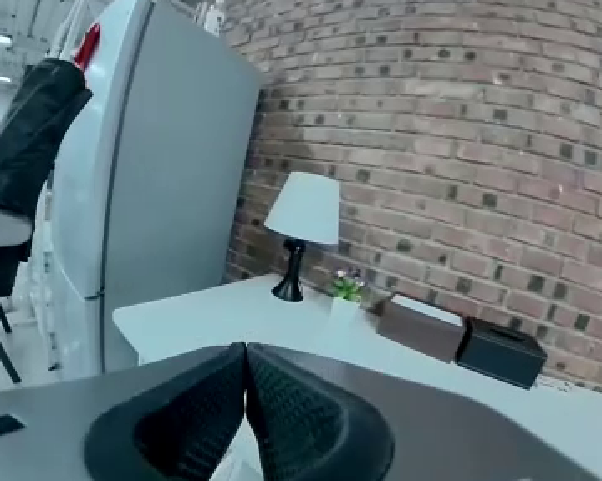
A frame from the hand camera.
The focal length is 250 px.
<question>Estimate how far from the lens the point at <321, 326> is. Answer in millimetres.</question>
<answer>608 mm</answer>
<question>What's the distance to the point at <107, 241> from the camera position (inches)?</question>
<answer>19.9 in</answer>
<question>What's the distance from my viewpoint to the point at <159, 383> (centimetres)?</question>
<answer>6.8 cm</answer>
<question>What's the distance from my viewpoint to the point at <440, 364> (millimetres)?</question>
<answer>533 mm</answer>
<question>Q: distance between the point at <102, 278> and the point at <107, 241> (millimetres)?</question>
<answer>102 mm</answer>
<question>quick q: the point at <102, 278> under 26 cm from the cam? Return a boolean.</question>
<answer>False</answer>
